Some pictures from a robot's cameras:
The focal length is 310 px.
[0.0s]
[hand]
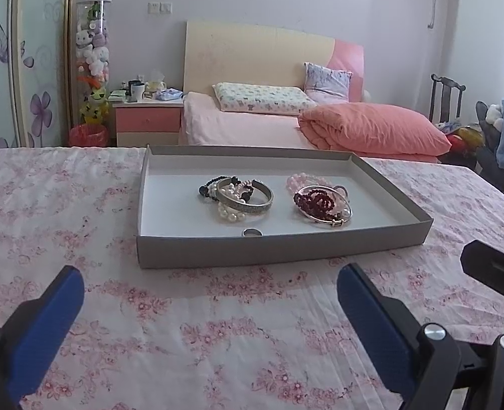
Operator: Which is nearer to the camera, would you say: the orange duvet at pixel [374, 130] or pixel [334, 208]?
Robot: Pixel [334, 208] sits closer.
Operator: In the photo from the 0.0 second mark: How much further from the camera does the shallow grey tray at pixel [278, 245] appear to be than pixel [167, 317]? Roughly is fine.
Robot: Estimated 56 millimeters.
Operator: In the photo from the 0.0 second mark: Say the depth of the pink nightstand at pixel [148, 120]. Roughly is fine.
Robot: 1843 millimeters.
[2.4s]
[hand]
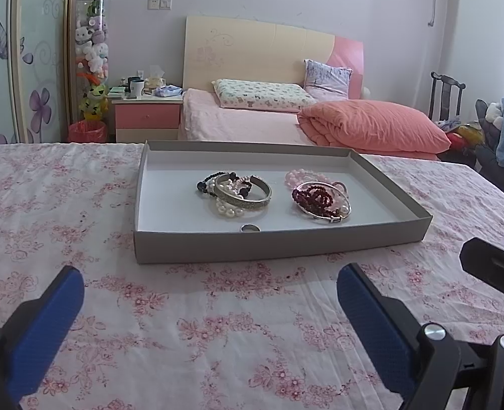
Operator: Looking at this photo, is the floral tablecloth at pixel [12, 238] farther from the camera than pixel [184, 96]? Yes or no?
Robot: no
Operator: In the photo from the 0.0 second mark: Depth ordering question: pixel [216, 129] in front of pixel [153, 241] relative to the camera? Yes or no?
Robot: no
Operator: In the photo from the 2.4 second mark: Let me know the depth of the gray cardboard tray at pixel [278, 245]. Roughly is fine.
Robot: Depth: 267 millimeters.
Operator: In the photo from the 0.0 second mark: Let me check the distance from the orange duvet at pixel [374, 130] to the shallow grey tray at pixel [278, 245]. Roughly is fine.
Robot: Estimated: 1173 millimeters.
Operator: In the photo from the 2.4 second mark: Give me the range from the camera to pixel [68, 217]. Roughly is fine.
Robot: Its depth is about 278 millimeters.
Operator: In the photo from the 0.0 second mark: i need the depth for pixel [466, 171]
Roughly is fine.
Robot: Roughly 627 millimeters from the viewpoint.
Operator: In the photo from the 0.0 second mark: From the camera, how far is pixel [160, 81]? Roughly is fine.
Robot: Roughly 1954 millimeters.
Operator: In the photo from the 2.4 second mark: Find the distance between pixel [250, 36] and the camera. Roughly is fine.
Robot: It's about 1988 millimeters away.
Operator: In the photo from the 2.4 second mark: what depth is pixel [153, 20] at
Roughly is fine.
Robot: Somewhere near 1805 millimeters.
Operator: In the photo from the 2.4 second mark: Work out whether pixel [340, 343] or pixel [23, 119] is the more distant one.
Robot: Pixel [23, 119], by depth.
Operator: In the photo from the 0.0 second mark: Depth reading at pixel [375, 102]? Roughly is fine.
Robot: Maybe 2602 millimeters.
